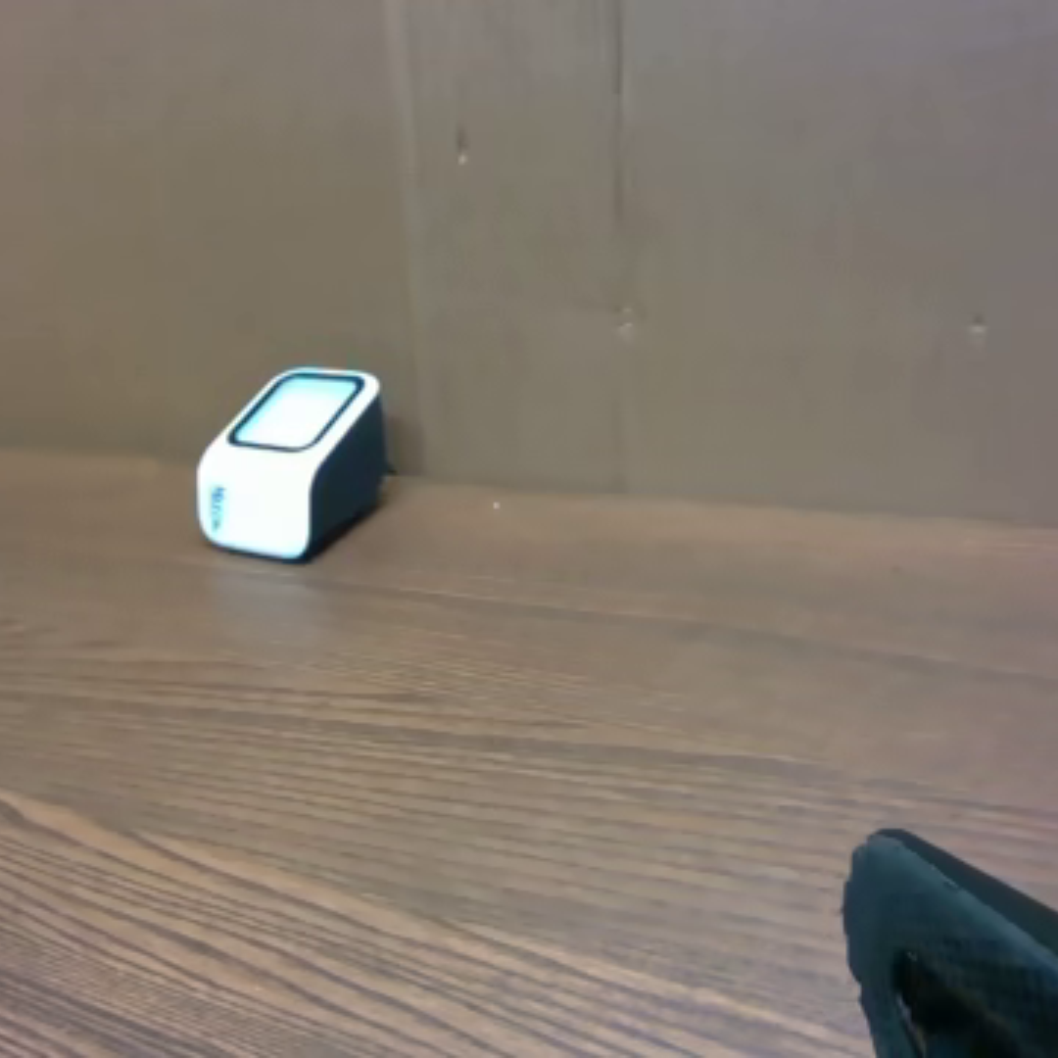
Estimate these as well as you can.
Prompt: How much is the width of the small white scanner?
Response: 12.8 centimeters

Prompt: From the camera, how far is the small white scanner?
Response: 58.4 centimeters

